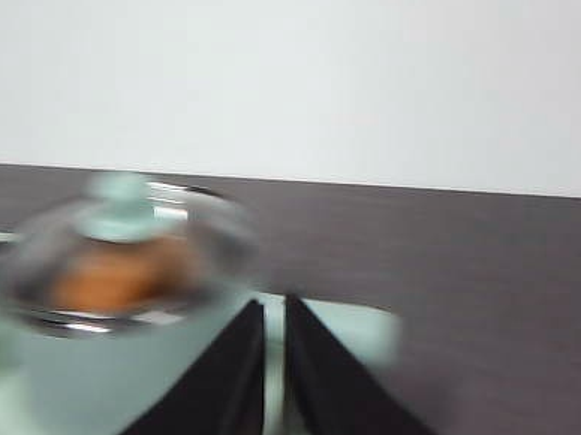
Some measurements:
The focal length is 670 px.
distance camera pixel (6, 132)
Roughly 89.9 centimetres.
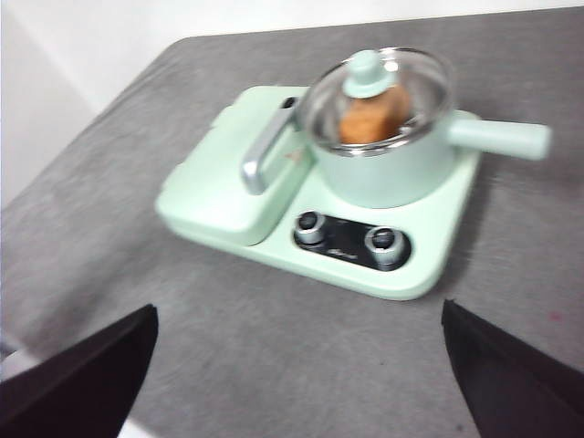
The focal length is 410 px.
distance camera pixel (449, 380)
Roughly 36.6 centimetres.
